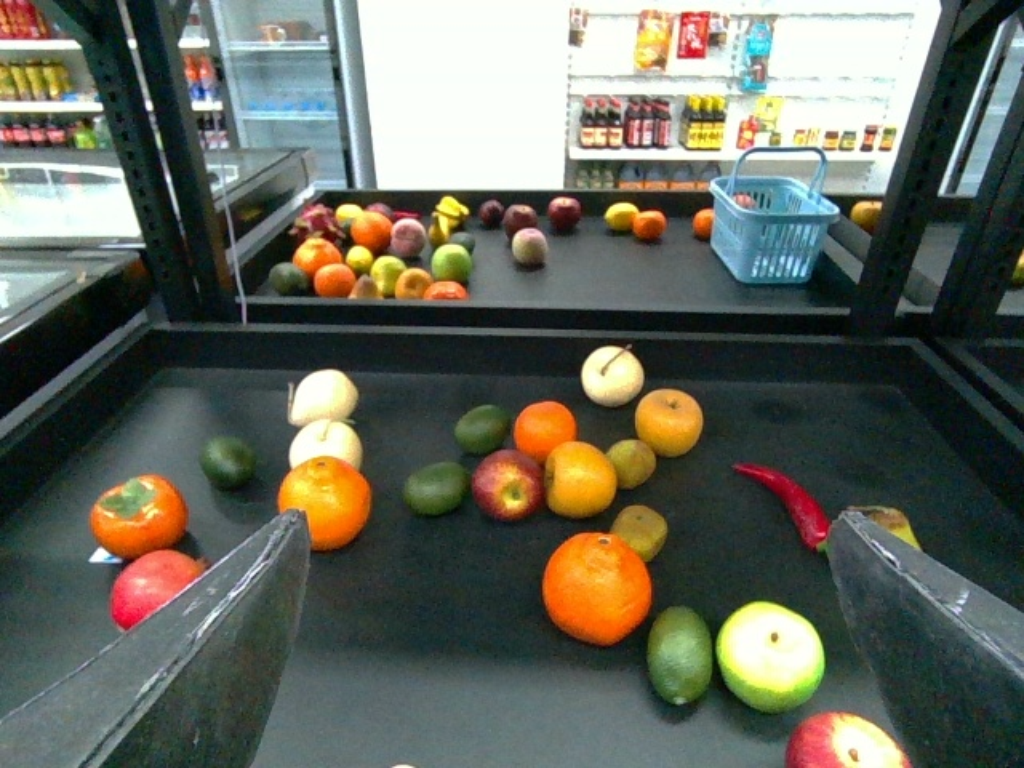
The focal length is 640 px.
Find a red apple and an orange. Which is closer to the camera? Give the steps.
Red apple: at (506, 484), depth ~ 68.1 cm
Orange: at (596, 588), depth ~ 54.5 cm
Compare the depths: 54.5 < 68.1
Answer: orange
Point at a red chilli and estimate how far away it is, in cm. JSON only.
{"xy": [808, 516], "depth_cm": 68.2}
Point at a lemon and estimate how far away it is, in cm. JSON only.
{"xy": [620, 215], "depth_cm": 158.3}
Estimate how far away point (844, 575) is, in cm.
9.8
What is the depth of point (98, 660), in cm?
6.6
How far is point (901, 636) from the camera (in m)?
0.08
